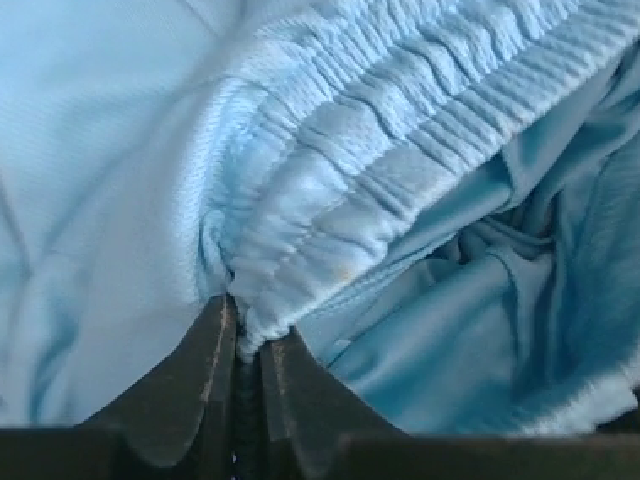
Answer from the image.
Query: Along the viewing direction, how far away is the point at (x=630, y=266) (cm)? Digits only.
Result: 23.2
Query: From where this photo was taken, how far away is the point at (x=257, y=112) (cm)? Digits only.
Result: 16.3
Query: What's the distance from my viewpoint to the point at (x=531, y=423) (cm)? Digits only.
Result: 20.9
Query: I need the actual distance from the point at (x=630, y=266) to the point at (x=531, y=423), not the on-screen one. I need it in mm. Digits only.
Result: 66
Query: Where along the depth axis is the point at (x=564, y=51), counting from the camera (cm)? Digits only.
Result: 16.7
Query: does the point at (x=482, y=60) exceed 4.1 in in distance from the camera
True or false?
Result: True
